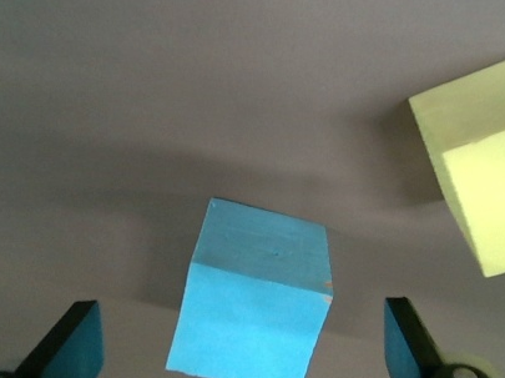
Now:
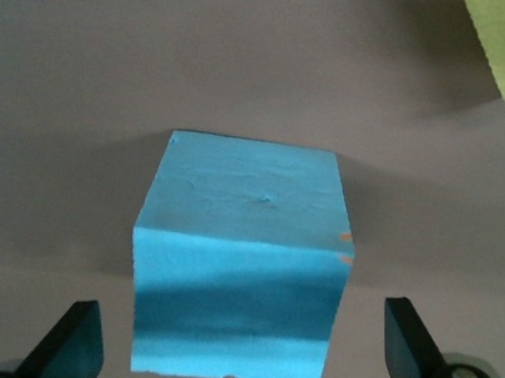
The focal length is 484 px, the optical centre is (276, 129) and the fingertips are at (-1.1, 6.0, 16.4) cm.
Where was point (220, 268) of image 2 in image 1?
[242, 297]
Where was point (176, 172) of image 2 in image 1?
[215, 228]
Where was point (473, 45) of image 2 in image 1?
[426, 163]
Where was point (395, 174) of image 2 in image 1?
[367, 245]
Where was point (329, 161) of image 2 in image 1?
[321, 232]
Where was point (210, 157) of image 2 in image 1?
[238, 220]
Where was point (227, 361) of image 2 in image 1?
[236, 368]
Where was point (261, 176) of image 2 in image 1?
[273, 237]
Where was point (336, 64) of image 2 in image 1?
[331, 165]
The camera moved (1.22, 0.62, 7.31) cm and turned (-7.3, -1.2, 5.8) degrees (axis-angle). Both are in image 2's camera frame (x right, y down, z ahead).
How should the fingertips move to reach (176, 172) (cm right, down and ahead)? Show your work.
Match in image 1: (215, 228)
Lens distortion: small
With the camera's turn undone = (215, 228) rotated by (7.3, 1.2, -5.8) degrees = (233, 170)
Disparity in x = 233 - 176 = 57 px
Pixels from centre = 233 - 276 = -43 px
Depth = (focal length * move right - pixels from centre * move ahead) / disparity = (484 * 1.22 - (-43) * 7.31) / 57 = (590.48 - (-314.33)) / 57 = 904.81 / 57 = 15.9 cm
Right of the camera = (x - centre x) * depth / focal length = (176 - 276) * 15.9 / 484 = -3.3 cm
Down from the camera = (y - centre y) * depth / focal length = (172 - 129) * 15.9 / 484 = 1.4 cm
Offset = (right, down, depth) - fingertips = (-3.3, 1.4, 15.9) - (-1.1, 6.0, 16.4) = (-2.2, -4.6, -0.5) cm
Between the fingers? no
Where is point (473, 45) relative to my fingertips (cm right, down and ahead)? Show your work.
Match in image 1: (426, 163)
Lens distortion: small
With the camera's turn undone = (426, 163) rotated by (7.3, 1.2, -5.8) degrees = (437, 85)
Disparity in y = 85 - 45 = 40 px
Pixels from centre = 85 - 129 = -44 px
Depth = (focal length * move down - pixels from centre * move ahead) / disparity = (484 * 0.62 - (-44) * 7.31) / 40 = (300.08 - (-321.64)) / 40 = 621.72 / 40 = 15.5 cm
Right of the camera = (x - centre x) * depth / focal length = (473 - 276) * 15.5 / 484 = 6.3 cm
Down from the camera = (y - centre y) * depth / focal length = (45 - 129) * 15.5 / 484 = -2.7 cm
Offset = (right, down, depth) - fingertips = (6.3, -2.7, 15.5) - (-1.1, 6.0, 16.4) = (7.4, -8.7, -0.9) cm
Between the fingers? no
